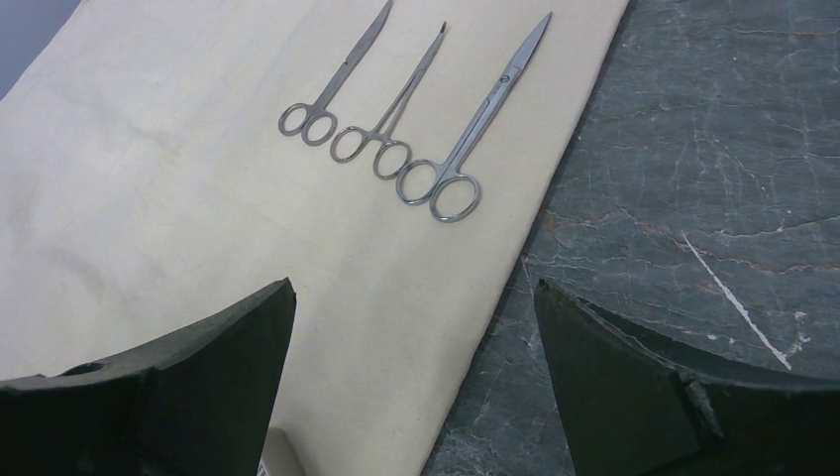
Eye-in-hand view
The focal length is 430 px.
[request] Would the hand remain short of the cloth at pixel (173, 207) following a 28cm forward move along its axis? Yes or no?
[reply] no
[request] To grab the cloth at pixel (173, 207), do I steer left or right?
[reply] left
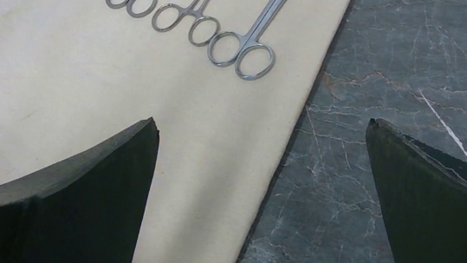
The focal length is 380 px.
[request] Would the hand remain short of the cloth at pixel (35, 69) following a 23cm forward move along its axis? Yes or no?
[reply] no
[request] To grab the cloth at pixel (35, 69), do I steer left or right?
[reply] left
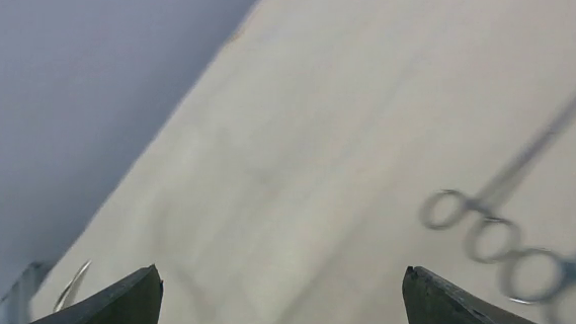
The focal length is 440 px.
[request] Would the hand remain short of the scissors at pixel (482, 204) following a 3.9cm forward move along its axis? Yes or no?
[reply] yes
[request] To grab the scissors at pixel (482, 204), do I steer left or right?
[reply] right
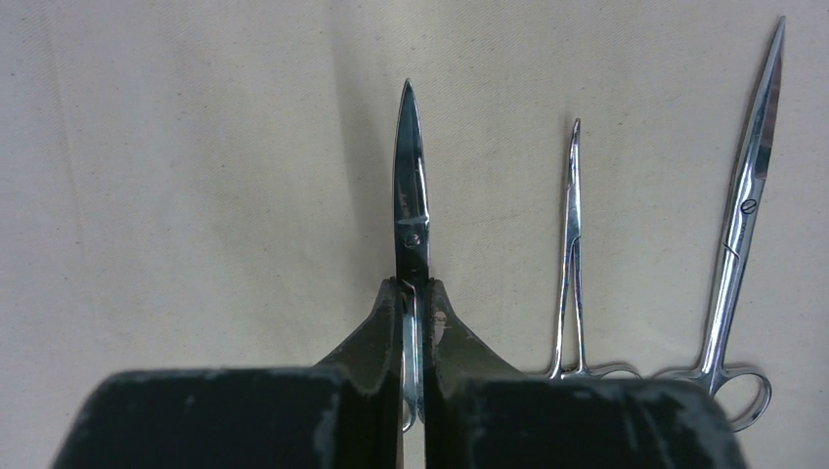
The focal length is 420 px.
[request] Would the hand remain short of the cloth at pixel (199, 114) following a 1cm forward move along its axis? Yes or no?
[reply] yes
[request] To grab the cloth at pixel (199, 114), do I steer left or right?
[reply] left
